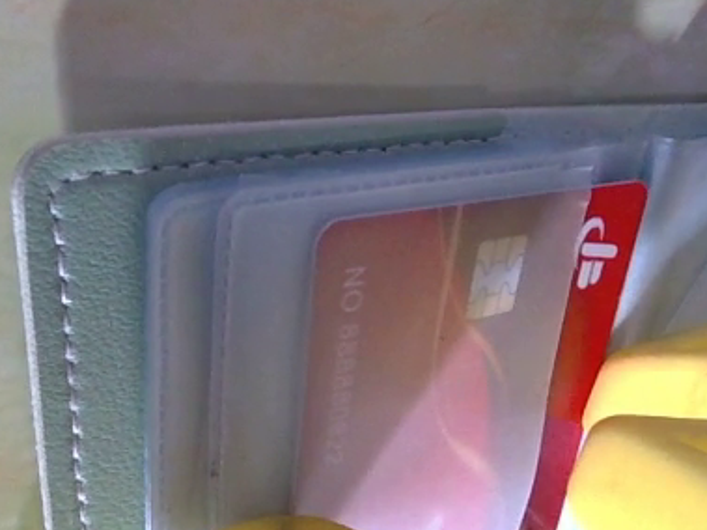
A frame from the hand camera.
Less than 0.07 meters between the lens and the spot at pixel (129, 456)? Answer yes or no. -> no
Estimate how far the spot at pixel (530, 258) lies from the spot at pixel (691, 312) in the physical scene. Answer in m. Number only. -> 0.045
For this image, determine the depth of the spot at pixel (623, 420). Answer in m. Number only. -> 0.096
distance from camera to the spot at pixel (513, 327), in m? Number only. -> 0.102
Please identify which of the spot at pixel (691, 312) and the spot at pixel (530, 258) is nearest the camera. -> spot at pixel (530, 258)
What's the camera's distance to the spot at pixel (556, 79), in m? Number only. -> 0.099
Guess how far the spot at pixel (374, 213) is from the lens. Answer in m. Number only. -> 0.083
